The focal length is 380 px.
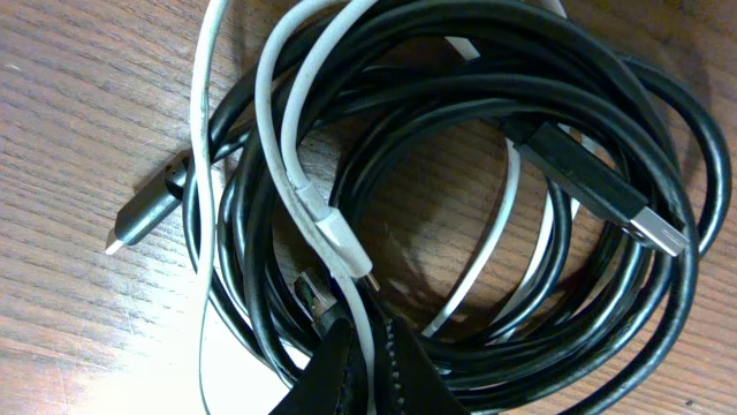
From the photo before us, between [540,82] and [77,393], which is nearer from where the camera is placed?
[540,82]

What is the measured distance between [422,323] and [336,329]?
49 mm

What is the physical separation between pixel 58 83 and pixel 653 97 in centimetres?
14.7

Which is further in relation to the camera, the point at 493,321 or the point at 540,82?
the point at 493,321

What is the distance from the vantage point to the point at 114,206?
0.339 ft

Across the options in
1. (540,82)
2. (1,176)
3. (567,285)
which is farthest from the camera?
(567,285)

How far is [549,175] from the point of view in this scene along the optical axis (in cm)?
8.7

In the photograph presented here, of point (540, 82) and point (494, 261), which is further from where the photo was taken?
point (494, 261)

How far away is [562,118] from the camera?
82 mm

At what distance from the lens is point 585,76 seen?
8.1 centimetres

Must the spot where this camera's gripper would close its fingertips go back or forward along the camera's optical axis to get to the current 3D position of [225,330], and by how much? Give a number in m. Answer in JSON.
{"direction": "forward", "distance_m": 0.030}

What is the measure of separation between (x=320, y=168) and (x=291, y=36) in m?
0.034

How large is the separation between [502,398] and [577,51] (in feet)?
0.322

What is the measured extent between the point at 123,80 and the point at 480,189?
3.73 inches

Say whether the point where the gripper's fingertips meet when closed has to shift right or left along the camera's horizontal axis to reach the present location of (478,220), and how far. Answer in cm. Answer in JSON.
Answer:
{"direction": "right", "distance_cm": 3.2}

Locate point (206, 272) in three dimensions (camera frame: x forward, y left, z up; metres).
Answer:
(0.093, 0.041, -0.016)

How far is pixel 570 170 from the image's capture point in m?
0.082

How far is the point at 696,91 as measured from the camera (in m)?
0.095

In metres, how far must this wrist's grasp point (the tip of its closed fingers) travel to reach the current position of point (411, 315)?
0.033

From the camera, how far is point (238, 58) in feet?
0.286

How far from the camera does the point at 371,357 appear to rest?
0.274 feet

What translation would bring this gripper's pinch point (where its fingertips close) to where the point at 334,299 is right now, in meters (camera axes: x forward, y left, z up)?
(0.007, 0.009, 0.009)

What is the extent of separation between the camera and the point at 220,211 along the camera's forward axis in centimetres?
9.2

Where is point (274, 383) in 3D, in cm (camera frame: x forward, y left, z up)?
(13.8, 3.6, -6.5)

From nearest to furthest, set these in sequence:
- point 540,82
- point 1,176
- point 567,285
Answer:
point 540,82 < point 1,176 < point 567,285

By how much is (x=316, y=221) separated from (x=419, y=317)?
0.206ft

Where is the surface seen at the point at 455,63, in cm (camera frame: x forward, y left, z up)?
(8.9, -2.0, 3.4)
